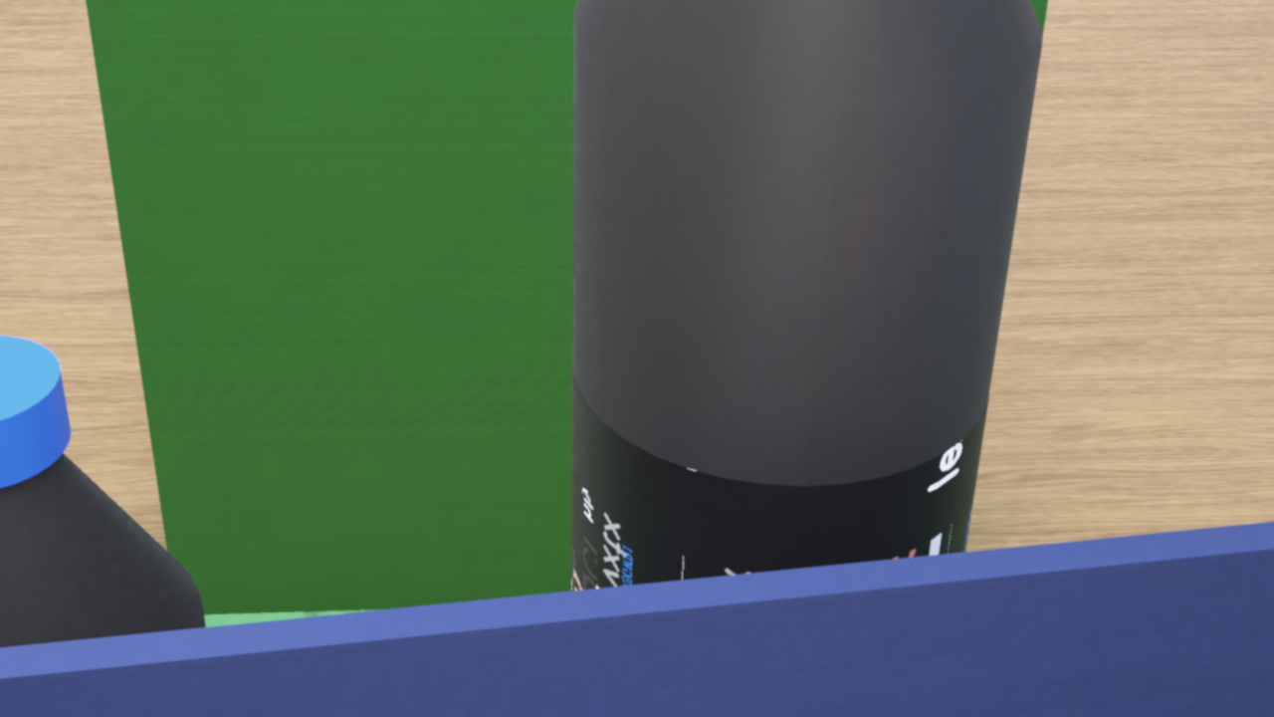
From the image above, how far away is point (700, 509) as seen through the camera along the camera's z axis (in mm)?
345

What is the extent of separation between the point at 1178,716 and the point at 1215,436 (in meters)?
1.798

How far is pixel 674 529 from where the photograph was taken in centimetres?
35.0

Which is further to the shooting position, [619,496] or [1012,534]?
[1012,534]

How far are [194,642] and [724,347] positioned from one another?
0.109 m

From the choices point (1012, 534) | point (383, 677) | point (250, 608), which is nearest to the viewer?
point (383, 677)

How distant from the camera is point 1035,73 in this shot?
0.323 meters

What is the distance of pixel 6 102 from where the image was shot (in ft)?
8.987

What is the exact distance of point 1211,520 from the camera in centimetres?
188.7

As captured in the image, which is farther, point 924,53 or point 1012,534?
point 1012,534

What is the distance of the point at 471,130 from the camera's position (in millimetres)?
1445

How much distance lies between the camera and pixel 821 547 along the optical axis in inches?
13.60

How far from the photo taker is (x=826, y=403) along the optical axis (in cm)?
32.8

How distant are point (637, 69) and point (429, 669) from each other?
0.357ft

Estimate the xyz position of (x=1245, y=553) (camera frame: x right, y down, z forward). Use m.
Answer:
(0.103, 0.033, 0.299)

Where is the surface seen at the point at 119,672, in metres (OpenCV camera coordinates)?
(-0.079, 0.048, 0.269)

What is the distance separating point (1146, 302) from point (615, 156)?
6.803 ft

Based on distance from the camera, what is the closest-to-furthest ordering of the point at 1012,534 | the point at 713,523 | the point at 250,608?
the point at 713,523
the point at 250,608
the point at 1012,534

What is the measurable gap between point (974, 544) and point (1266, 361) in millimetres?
563

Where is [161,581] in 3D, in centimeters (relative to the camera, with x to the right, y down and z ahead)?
(-8.9, 4.1, 33.0)

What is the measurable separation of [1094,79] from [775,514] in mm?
2721

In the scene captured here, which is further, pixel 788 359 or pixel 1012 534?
pixel 1012 534

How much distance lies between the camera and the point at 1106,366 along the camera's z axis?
2148 millimetres
